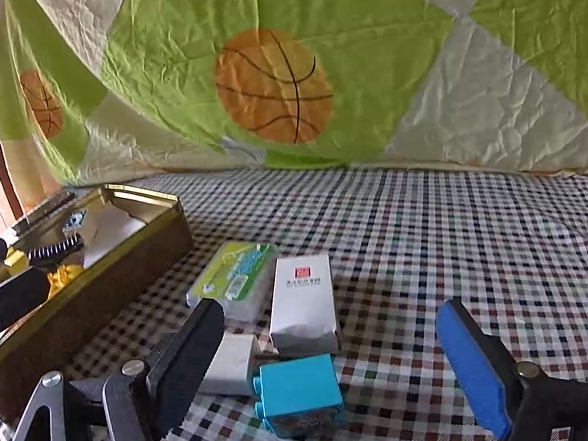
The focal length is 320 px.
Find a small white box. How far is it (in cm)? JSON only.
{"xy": [304, 319], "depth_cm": 18.5}
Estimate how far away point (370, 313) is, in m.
0.219
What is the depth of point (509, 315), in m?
0.196
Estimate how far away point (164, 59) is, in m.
0.365
